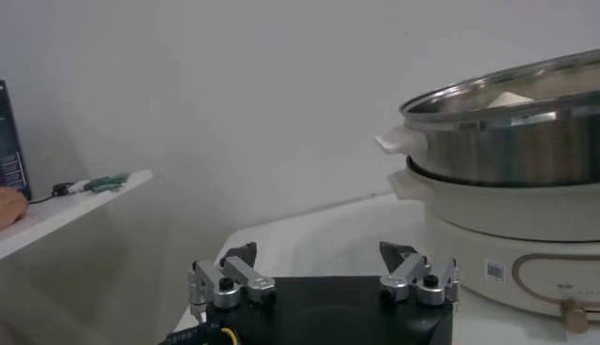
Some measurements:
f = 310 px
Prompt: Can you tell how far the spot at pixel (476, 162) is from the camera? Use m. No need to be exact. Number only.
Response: 0.29

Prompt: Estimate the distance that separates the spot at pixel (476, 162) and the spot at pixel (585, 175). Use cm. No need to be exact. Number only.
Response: 8

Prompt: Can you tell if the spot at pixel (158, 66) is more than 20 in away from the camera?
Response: Yep.

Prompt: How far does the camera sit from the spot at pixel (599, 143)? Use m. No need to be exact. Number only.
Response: 0.24

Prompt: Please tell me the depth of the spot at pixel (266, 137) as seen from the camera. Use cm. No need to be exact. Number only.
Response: 71

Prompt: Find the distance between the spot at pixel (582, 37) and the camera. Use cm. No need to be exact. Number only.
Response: 60

